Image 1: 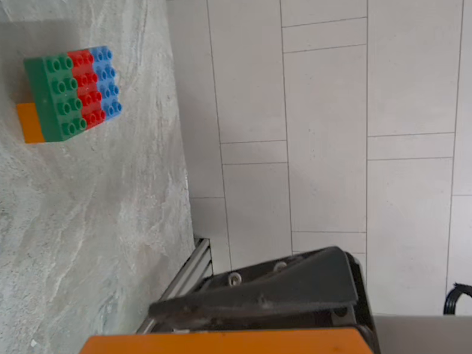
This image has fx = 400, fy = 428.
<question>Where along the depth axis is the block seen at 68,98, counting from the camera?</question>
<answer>The distance from the camera to the block seen at 68,98 comes out to 33.5 centimetres.</answer>
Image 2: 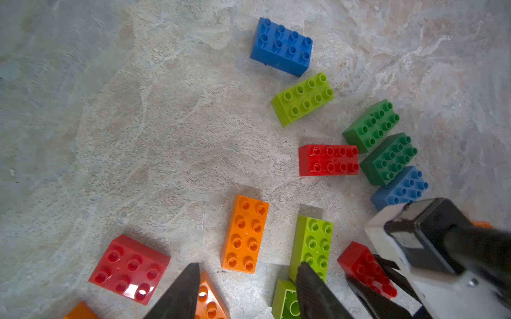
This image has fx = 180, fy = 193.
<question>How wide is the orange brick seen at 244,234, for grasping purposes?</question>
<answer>The breadth of the orange brick seen at 244,234 is about 3.3 centimetres.</answer>
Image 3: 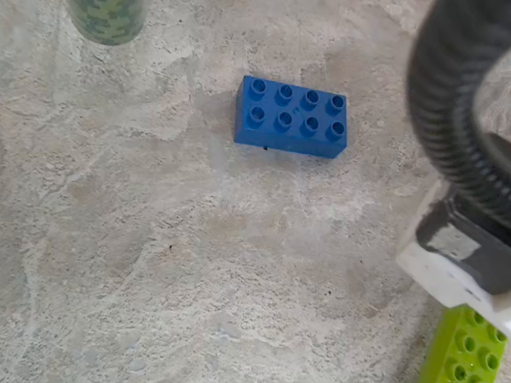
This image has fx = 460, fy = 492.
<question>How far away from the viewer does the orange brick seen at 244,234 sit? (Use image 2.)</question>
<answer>The estimated depth of the orange brick seen at 244,234 from the camera is 16.1 centimetres.</answer>
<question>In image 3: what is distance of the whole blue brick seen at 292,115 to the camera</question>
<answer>The whole blue brick seen at 292,115 lies at roughly 25.3 centimetres from the camera.</answer>
